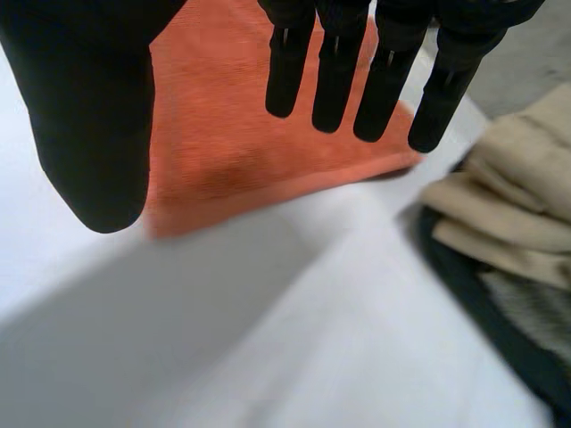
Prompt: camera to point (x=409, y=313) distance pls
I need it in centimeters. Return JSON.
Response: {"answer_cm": 26.2}

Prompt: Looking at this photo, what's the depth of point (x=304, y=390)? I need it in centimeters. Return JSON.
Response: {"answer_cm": 19.1}

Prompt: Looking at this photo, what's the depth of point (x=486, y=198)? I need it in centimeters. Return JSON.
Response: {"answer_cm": 24.6}

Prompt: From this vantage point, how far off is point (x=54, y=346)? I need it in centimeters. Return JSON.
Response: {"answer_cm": 15.0}

